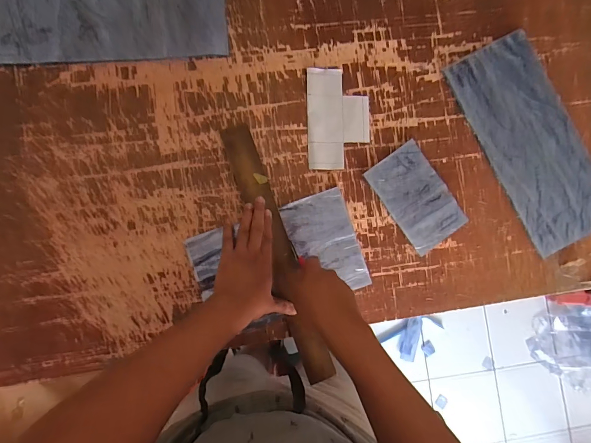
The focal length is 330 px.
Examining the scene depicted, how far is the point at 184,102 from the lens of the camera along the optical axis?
0.55 meters

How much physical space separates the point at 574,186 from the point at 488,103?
8.45 inches

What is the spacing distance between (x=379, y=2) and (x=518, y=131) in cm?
33.5

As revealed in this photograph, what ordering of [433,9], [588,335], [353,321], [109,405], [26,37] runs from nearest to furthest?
[109,405] → [353,321] → [26,37] → [433,9] → [588,335]

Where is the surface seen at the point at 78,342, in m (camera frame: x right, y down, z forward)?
(-0.339, 0.188, 0.521)

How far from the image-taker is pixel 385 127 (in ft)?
1.89

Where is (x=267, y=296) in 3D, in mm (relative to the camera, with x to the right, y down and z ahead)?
(-40, 108, 483)

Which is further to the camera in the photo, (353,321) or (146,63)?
(146,63)

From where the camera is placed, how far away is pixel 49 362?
0.52m

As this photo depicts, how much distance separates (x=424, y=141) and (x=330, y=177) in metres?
0.18

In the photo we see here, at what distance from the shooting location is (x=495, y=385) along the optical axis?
58.13 inches

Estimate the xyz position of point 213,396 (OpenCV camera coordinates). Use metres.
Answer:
(-0.123, 0.262, 0.501)

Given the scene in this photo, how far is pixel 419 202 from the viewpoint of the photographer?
0.57m

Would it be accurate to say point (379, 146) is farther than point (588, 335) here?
No

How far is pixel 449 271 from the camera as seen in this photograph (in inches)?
22.72

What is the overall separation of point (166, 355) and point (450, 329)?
1.44 meters

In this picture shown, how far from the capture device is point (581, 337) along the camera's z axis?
151.4cm

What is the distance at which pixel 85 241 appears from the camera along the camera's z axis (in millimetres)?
523

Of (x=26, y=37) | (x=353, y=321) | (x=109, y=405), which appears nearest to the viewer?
(x=109, y=405)

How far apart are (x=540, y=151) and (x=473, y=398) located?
1.31 meters

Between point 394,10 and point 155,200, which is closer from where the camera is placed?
point 155,200

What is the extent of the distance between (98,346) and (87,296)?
8.1 centimetres

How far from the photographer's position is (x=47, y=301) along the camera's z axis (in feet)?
1.70
